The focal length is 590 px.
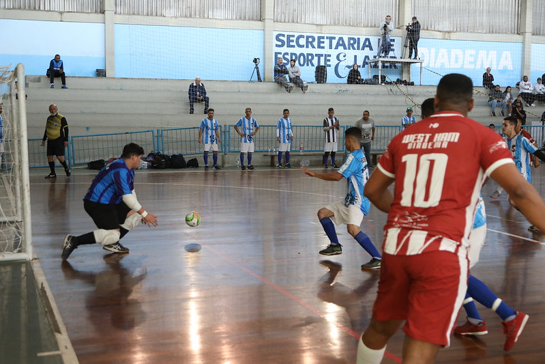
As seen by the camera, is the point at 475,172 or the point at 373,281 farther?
the point at 373,281

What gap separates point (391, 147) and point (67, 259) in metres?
4.76

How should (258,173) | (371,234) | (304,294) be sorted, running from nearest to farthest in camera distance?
(304,294), (371,234), (258,173)

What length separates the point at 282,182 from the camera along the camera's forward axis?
15.2 metres

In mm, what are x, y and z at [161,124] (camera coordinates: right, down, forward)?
(-4037, -2080, 21438)

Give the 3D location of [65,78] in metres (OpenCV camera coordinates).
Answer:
(-7.90, -3.92, 22.50)

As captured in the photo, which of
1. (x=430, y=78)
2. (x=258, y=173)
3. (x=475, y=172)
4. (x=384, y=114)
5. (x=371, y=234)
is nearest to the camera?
(x=475, y=172)

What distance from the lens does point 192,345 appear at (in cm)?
398

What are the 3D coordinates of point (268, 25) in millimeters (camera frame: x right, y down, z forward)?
(-190, -7263, 27453)

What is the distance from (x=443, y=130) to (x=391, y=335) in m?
1.00

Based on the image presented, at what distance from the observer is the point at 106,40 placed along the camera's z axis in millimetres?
25547

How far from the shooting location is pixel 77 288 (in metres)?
5.37

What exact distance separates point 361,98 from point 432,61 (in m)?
7.10

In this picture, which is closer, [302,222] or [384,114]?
[302,222]

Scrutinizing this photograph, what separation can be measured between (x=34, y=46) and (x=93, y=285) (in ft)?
72.5

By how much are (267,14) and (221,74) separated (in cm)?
347

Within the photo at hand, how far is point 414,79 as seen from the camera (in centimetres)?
2961

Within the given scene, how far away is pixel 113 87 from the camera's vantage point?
23.8 metres

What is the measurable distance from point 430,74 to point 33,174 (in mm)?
20450

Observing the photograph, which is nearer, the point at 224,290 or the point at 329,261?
the point at 224,290

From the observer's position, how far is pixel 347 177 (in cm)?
624

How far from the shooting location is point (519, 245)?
24.6 feet

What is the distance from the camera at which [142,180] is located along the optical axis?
51.1 ft
